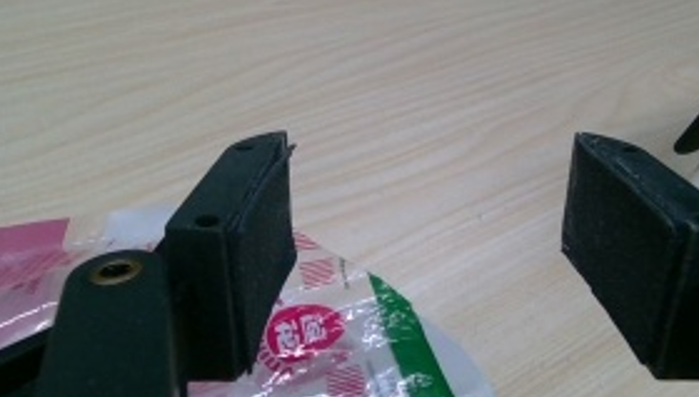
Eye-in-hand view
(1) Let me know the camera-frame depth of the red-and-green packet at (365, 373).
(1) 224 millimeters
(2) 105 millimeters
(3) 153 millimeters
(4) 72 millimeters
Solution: 3
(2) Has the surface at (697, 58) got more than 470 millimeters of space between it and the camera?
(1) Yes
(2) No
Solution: 2
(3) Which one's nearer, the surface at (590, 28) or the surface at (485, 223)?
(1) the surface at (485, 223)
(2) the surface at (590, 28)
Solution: 1
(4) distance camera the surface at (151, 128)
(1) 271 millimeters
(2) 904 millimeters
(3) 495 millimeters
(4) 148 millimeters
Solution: 1
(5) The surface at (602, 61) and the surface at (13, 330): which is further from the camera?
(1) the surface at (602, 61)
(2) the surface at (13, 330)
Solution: 1
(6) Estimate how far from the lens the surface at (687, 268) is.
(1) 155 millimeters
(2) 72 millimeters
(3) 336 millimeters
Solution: 2
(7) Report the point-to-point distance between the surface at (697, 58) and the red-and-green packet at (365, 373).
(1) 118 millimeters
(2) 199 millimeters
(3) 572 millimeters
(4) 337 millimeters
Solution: 4
